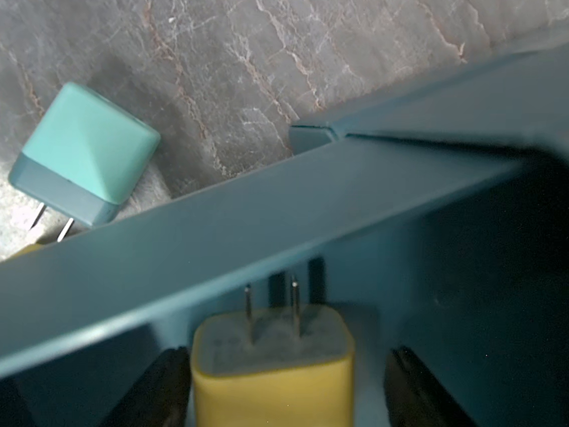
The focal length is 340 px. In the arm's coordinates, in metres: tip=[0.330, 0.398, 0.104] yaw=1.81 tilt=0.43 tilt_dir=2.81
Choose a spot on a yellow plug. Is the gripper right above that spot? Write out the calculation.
Yellow plug: at (271, 365)
Spot straight below the gripper: (288, 365)
Error right in the image ≈ -0.007 m
Error up in the image ≈ 0.009 m
Image right, in the arm's axes = (cos(yaw), sin(yaw)) = (cos(1.81), sin(1.81)) = (-0.237, 0.972)
Image up, in the arm's axes = (-sin(yaw), cos(yaw)) = (-0.972, -0.237)
Move = error right × image right + error up × image up = -0.007 × (-0.237, 0.972) + 0.009 × (-0.972, -0.237) = (-0.007, -0.009) m
Target = tip + move = (0.330, 0.398) + (-0.007, -0.009) = (0.323, 0.389) m
Length of the move = √((-0.007)² + (-0.009)²) = 0.011 m
Lined up (within 0.02 m)? 0.011 < 0.02, so yes
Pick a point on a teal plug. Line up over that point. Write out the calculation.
Teal plug: at (87, 151)
Spot straight below the gripper: (288, 365)
Error right in the image ≈ -0.068 m
Error up in the image ≈ 0.054 m
Image right, in the arm's axes = (cos(yaw), sin(yaw)) = (cos(1.81), sin(1.81)) = (-0.237, 0.972)
Image up, in the arm's axes = (-sin(yaw), cos(yaw)) = (-0.972, -0.237)
Move = error right × image right + error up × image up = -0.068 × (-0.237, 0.972) + 0.054 × (-0.972, -0.237) = (-0.036, -0.079) m
Target = tip + move = (0.330, 0.398) + (-0.036, -0.079) = (0.294, 0.319) m
Length of the move = √((-0.036)² + (-0.079)²) = 0.087 m
Already lined up (within 0.02 m)? 0.087 ≥ 0.02, so no
